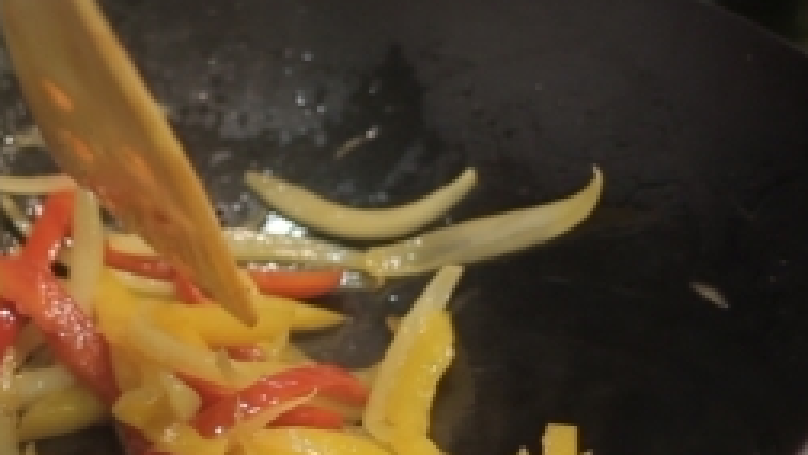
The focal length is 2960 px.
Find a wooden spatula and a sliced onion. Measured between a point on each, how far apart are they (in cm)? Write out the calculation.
Wooden spatula: at (101, 100), depth: about 60.4 cm
Sliced onion: at (485, 235), depth: about 66.4 cm
Difference across the image: about 9.0 cm
Depth difference = 66.4 - 60.4 = 6.0 cm
Distance = sqrt(difference across the image^2 + depth difference^2) = sqrt(9.0^2 + 6.0^2) = 10.8 cm
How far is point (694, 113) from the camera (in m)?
0.640
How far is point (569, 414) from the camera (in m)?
0.625
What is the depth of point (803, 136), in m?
0.611
